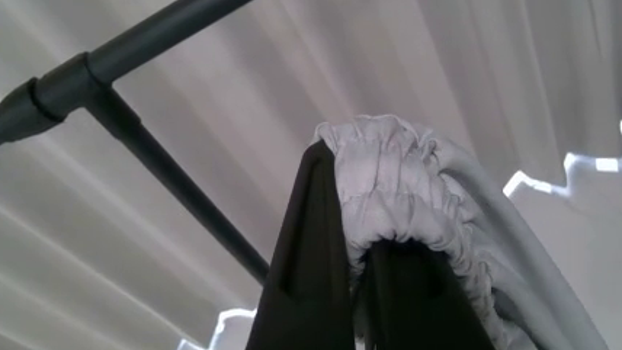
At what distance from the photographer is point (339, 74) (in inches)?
41.94

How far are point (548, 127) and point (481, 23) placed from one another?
1.190ft

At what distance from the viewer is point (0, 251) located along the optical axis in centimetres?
118.7

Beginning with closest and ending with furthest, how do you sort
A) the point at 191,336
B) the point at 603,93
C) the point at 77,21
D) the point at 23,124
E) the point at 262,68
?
the point at 23,124 → the point at 77,21 → the point at 262,68 → the point at 603,93 → the point at 191,336

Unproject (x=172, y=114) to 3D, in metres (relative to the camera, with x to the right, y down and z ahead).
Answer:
(-0.314, -0.139, 1.060)

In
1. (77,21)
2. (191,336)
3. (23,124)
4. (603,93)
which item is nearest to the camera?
(23,124)

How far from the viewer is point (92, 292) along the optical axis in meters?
1.341

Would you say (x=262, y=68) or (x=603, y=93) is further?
(x=603, y=93)

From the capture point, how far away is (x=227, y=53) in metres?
0.994

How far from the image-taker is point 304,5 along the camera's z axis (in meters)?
0.953

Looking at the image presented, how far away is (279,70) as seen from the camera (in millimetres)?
1043

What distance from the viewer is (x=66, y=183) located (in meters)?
1.121

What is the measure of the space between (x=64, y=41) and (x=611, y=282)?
1.341 metres

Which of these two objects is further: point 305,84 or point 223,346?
point 223,346

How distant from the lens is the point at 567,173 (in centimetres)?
137.2

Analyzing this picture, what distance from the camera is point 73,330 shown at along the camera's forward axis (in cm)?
141.7

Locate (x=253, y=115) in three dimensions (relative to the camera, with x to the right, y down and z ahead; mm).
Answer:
(-134, -140, 1104)

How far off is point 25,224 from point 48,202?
0.279 feet

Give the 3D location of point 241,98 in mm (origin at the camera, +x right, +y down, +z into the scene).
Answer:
(-156, -176, 1068)

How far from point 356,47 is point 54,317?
45.30 inches

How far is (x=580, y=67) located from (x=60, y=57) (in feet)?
3.874

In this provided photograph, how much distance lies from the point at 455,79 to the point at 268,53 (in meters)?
0.453

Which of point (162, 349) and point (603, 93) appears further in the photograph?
point (162, 349)
